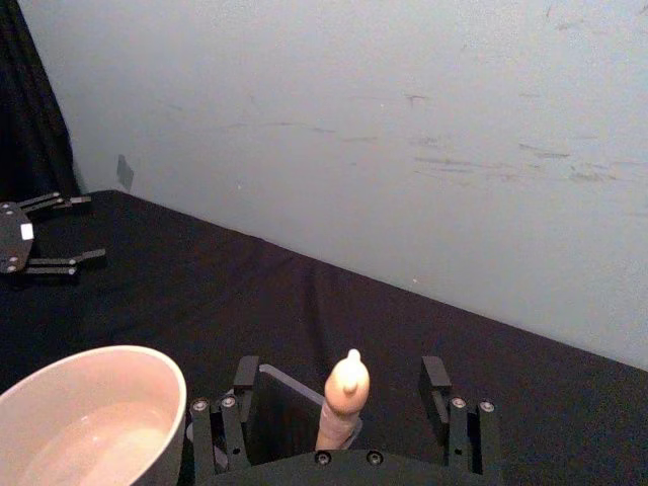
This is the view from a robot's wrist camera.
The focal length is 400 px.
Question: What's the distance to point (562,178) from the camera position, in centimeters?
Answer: 33.7 centimeters

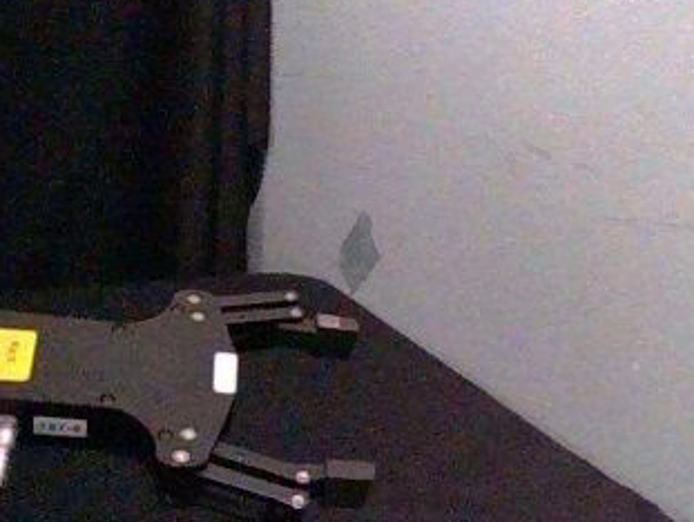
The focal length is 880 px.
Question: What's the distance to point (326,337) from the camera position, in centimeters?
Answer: 36.5 centimeters

